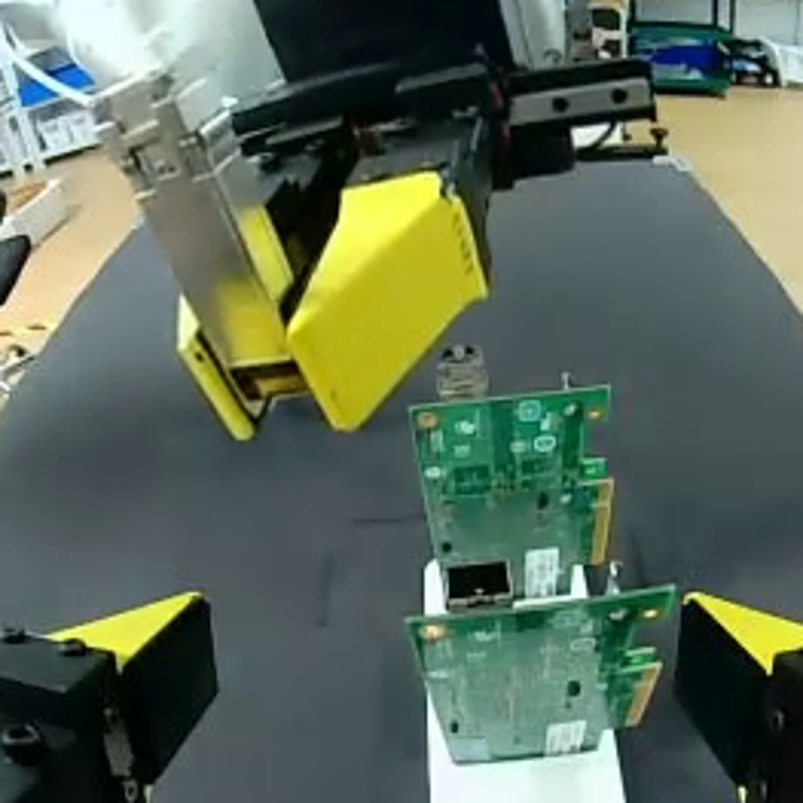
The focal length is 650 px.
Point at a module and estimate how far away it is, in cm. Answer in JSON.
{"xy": [514, 490], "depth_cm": 22.6}
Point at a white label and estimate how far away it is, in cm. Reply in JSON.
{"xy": [541, 566], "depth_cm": 25.7}
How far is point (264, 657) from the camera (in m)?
0.285
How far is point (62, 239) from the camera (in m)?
2.668
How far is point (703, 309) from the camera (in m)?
0.476
